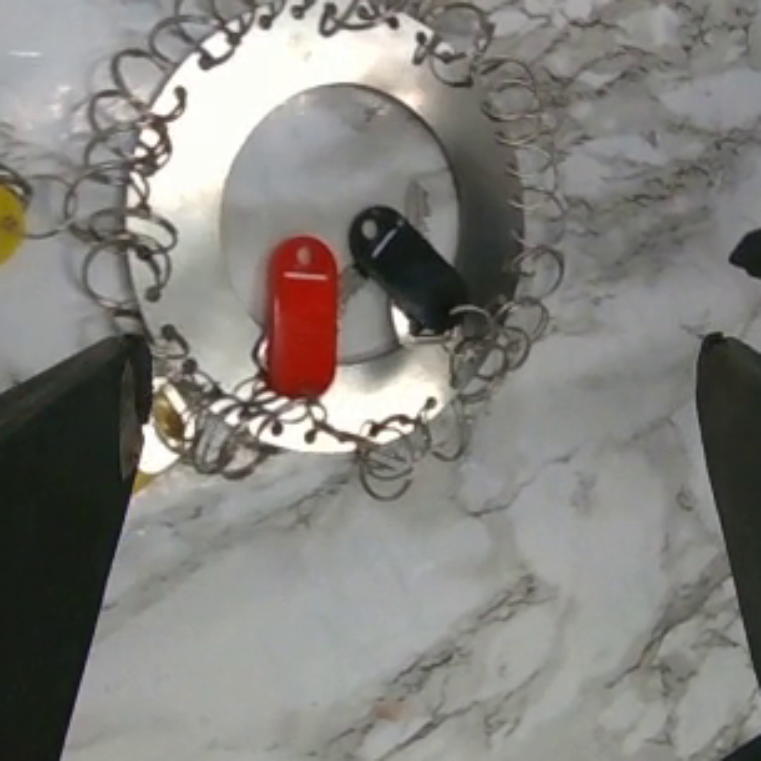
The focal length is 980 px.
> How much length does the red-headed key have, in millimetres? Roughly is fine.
48
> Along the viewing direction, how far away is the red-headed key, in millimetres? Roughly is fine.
286
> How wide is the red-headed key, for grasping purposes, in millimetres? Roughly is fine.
21
